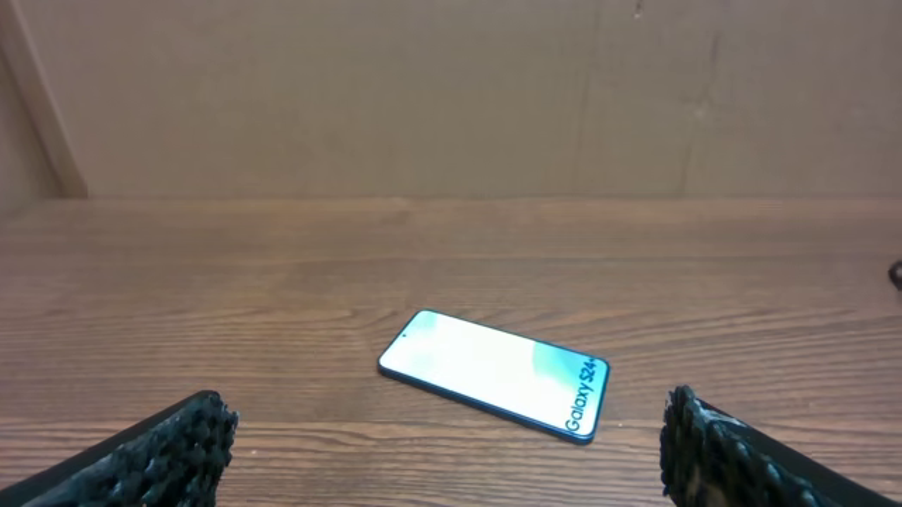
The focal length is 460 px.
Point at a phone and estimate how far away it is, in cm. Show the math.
Position in the image: (537, 382)
Edge pixels: (396, 337), (600, 405)
Size in the image = sqrt((600 - 396)**2 + (405 - 337)**2) = 215 px
Actual size ~ 15.6 cm
Distance = focal length * actual size / size in the image = 460 * 15.6 / 215 = 33.4 cm
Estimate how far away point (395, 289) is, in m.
0.433
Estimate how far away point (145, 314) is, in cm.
40.3
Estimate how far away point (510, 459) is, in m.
0.275
